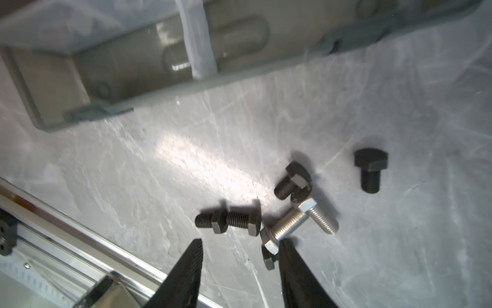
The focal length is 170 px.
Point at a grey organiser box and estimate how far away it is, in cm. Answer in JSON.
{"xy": [96, 58], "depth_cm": 16.8}
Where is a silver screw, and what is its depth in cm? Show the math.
Location: (303, 201)
Endpoints: (297, 188), (329, 234)
Apparent span = sqrt((329 - 297)^2 + (234 - 188)^2) = 56 px
True span: about 5.3 cm
Distance from the camera = focal length * true span / apparent span = 170 * 5.3 / 56 = 16.1 cm
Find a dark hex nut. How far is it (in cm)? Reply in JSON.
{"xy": [219, 223], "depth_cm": 17.2}
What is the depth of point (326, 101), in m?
0.147
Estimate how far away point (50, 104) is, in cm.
14.8
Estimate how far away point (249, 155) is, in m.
0.170
